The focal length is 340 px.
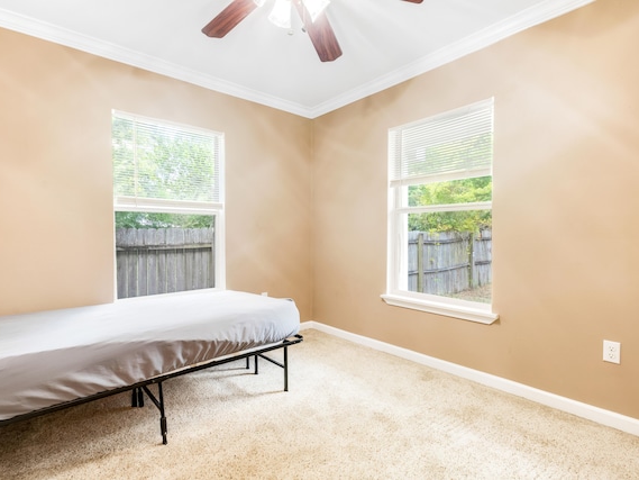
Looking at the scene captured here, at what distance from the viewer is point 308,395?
233 centimetres

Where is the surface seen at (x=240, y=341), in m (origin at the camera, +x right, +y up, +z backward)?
(-0.50, -0.64, -2.11)

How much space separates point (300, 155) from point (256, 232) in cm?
105

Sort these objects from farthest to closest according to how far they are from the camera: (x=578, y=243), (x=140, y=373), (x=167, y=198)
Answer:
(x=167, y=198) > (x=578, y=243) > (x=140, y=373)

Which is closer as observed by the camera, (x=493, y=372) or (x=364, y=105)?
(x=493, y=372)

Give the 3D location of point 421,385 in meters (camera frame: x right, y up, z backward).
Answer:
(0.76, -1.08, -2.49)

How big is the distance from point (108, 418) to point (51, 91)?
224 cm

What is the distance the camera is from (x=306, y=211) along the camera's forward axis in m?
3.93

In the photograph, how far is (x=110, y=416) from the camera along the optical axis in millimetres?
2050

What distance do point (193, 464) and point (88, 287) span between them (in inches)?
63.5

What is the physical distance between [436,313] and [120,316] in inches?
91.9

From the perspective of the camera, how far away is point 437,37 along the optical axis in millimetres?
2491

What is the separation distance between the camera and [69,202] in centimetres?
244

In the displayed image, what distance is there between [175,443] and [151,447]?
12 cm

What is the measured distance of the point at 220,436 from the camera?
1859mm

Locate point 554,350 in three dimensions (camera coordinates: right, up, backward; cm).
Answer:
(152, -71, -218)

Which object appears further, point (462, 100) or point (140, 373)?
point (462, 100)

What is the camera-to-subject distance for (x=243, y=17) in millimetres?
1867

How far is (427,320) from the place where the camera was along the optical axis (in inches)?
113

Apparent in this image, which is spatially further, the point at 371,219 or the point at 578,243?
the point at 371,219

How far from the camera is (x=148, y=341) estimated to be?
176 centimetres

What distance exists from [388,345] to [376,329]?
184 mm

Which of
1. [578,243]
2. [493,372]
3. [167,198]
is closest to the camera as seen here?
[578,243]
